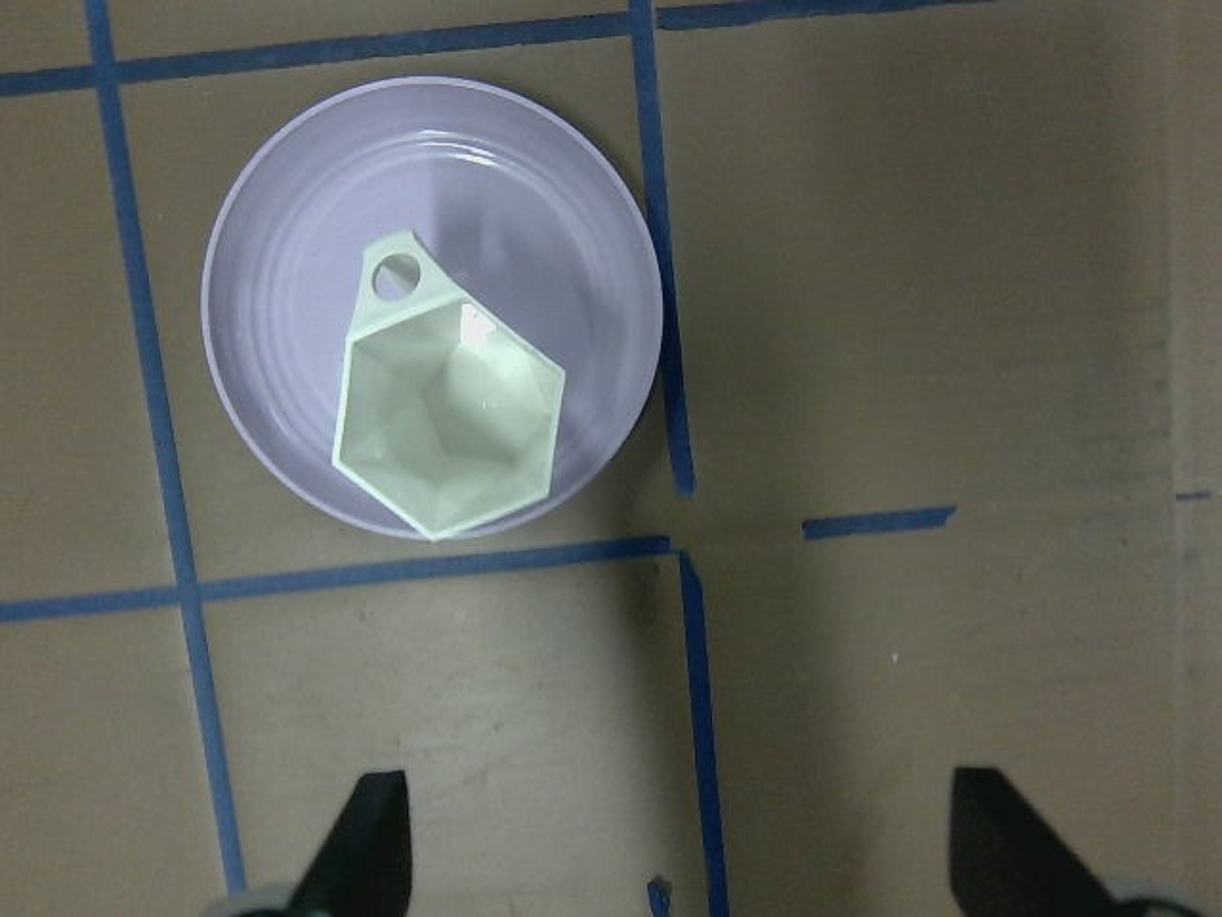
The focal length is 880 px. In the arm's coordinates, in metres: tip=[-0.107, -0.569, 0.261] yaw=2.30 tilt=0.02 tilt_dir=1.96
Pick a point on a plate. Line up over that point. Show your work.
Plate: pixel (520, 209)
Where the gripper would land: (630, 519)
Error right in the image ≈ -0.048 m
Error up in the image ≈ 0.144 m
Image right, in the arm's axes = (cos(yaw), sin(yaw)) = (cos(2.30), sin(2.30)) = (-0.666, 0.746)
Image up, in the arm's axes = (-sin(yaw), cos(yaw)) = (-0.746, -0.666)
Move = error right * image right + error up * image up = -0.048 * (-0.666, 0.746) + 0.144 * (-0.746, -0.666) = (-0.075, -0.132) m
Target = tip + move = (-0.107, -0.569) + (-0.075, -0.132) = (-0.182, -0.701) m
Length of the move = sqrt((-0.075)^2 + (-0.132)^2) = 0.152 m
Lined up to begin with (within 0.02 m)? 0.152 >= 0.02, so no
